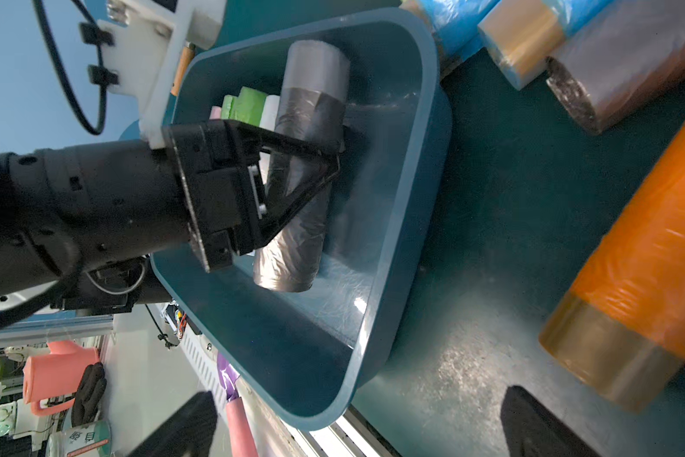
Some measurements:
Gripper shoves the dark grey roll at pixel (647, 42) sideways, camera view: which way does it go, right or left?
right

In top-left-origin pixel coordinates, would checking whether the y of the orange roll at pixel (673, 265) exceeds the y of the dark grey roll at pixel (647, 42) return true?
yes

